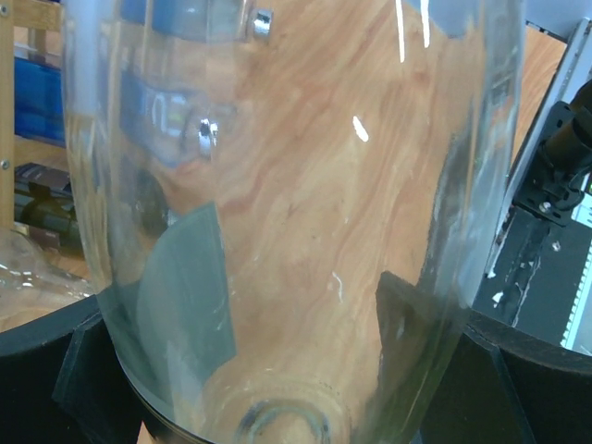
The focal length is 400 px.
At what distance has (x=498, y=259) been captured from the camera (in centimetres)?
48.0

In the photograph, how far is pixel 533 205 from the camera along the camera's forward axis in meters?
0.51

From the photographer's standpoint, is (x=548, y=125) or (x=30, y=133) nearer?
(x=30, y=133)

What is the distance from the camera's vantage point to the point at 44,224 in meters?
0.33

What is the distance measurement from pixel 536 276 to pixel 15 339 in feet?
1.72

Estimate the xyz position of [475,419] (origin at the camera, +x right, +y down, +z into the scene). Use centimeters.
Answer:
(3.8, 4.1, 8.3)

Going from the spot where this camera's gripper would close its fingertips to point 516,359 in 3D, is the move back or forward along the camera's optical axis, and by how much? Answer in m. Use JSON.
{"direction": "back", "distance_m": 0.078}

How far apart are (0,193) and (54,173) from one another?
0.172ft

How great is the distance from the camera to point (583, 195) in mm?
525

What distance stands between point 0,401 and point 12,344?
0.047ft

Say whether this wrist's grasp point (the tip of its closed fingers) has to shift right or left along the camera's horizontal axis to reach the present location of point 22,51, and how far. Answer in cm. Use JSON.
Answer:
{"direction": "left", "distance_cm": 20.9}

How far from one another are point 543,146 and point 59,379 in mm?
610

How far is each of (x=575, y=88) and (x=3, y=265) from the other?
74.8 centimetres

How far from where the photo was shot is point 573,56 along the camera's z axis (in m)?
0.64

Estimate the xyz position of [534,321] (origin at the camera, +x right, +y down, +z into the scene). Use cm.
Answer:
(26.6, 11.1, 44.8)

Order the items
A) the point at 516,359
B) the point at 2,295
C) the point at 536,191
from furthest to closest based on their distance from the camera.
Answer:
the point at 536,191 > the point at 2,295 > the point at 516,359

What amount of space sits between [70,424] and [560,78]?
0.75 metres

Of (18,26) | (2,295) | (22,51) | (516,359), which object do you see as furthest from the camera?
(22,51)

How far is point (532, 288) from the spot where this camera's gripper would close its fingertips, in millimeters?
425

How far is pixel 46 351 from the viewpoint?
0.07 m

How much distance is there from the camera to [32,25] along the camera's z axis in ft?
0.95

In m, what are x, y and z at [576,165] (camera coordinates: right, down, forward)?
(0.351, -0.071, 0.505)

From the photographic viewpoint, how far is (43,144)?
32.7 centimetres

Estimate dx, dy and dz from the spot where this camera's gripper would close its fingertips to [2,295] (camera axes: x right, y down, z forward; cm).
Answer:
(-18.9, 2.8, 10.6)

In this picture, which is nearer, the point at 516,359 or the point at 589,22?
the point at 516,359

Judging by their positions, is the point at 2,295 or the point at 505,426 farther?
the point at 2,295

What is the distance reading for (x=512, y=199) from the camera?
515 mm
